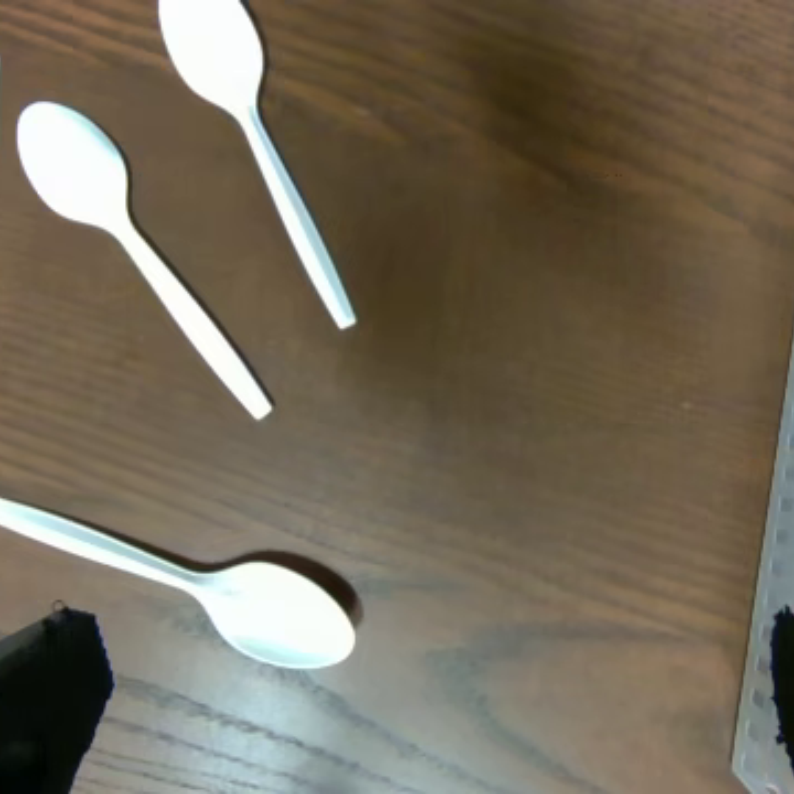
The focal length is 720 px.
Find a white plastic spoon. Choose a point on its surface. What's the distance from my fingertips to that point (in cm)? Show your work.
Where the fingertips would meet: at (424, 651), depth ≈ 9.5 cm
White plastic spoon: at (69, 155), depth ≈ 30.0 cm
Forward = object depth - fingertip depth = 30.0 - 9.5 = 20.5 cm
Right of the fingertips ≈ -15.2 cm
Down from the fingertips ≈ -13.6 cm
Straight-line distance = √(forward² + right² + down²) = √(20.5² + (-15.2)² + (-13.6)²) = 28.9 cm
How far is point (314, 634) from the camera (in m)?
0.291
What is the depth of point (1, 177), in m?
0.299
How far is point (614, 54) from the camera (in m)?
0.324
